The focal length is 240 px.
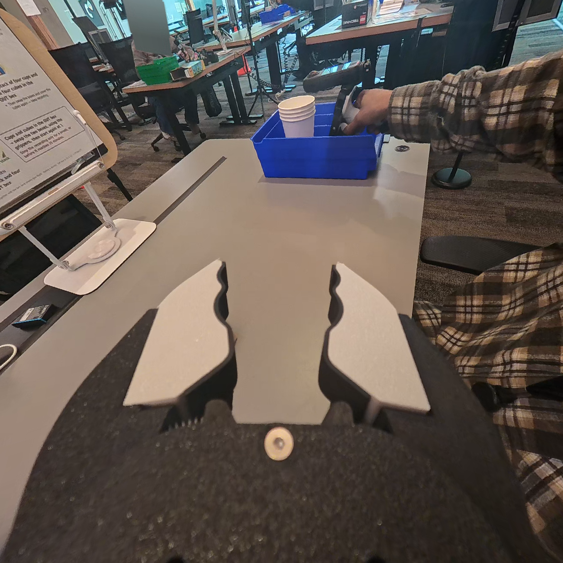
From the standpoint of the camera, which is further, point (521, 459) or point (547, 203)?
point (547, 203)

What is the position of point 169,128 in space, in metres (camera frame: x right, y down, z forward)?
(-1.234, -1.689, 2.605)

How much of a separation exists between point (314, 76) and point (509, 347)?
0.568 meters

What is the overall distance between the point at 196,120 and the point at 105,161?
2957mm

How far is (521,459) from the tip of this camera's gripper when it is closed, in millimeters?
298

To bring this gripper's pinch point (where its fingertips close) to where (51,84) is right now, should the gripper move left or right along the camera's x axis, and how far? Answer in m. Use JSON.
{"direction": "left", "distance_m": 0.394}

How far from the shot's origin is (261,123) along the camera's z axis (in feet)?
10.078

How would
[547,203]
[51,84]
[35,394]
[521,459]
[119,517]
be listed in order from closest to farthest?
1. [119,517]
2. [521,459]
3. [35,394]
4. [51,84]
5. [547,203]

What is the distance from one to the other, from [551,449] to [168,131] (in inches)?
134.39

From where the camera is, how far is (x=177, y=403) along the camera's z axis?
60mm

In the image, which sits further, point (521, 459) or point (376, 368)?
point (521, 459)

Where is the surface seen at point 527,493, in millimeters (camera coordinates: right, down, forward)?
(219, 189, 210)

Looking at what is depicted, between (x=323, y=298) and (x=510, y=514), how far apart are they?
330 mm

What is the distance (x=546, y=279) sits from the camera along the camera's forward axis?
28.7 cm

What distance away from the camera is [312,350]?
0.324 metres

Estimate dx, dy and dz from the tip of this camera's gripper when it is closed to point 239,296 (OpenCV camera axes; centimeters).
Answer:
(-7.1, 3.5, 26.0)

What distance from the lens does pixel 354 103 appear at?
486mm

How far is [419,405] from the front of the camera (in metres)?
0.061

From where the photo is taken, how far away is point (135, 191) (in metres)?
2.440

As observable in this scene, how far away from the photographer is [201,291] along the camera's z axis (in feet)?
0.326

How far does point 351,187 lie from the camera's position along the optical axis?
0.549m

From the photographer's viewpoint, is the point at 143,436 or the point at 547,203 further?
the point at 547,203

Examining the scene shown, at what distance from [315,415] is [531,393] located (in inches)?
8.57

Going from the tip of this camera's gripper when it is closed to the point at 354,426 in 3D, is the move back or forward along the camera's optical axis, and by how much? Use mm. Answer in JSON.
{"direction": "back", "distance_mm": 89}

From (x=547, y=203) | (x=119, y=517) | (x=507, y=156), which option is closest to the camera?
(x=119, y=517)

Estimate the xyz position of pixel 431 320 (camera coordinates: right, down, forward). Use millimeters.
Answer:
(296, 76, 467)

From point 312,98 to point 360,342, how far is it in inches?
26.77
